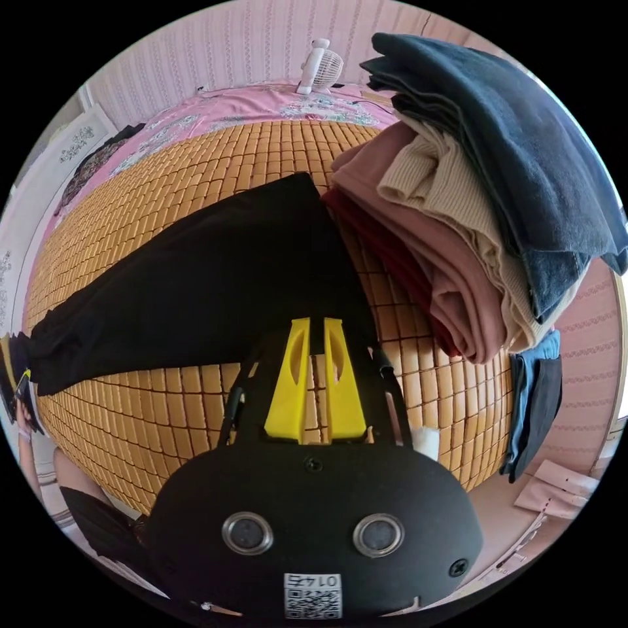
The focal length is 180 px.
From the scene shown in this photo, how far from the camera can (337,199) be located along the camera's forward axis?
0.622 ft

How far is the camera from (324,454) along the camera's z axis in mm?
46

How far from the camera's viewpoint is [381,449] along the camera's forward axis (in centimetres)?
4.6

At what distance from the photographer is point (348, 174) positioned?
150 mm

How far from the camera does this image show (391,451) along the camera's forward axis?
0.045 m
